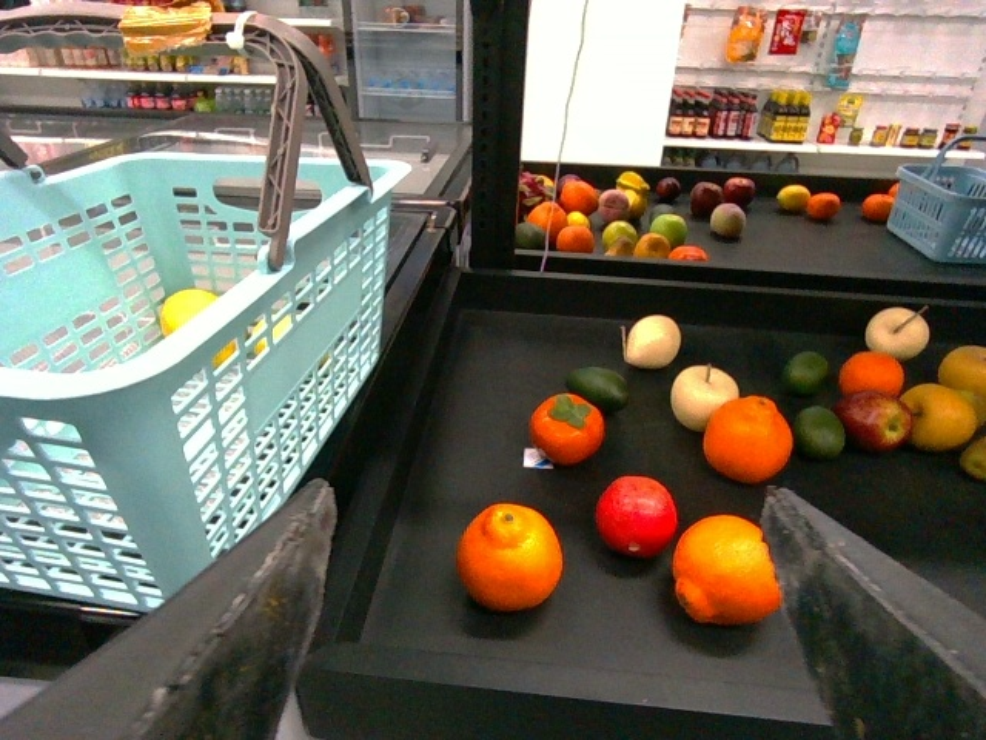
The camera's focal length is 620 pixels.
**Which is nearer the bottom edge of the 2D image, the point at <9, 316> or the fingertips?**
the fingertips

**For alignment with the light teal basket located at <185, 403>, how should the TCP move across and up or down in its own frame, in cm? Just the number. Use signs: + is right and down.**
(-15.0, 8.2)

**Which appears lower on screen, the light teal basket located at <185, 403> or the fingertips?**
the fingertips

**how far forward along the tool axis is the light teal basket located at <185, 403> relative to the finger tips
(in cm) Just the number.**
16.1

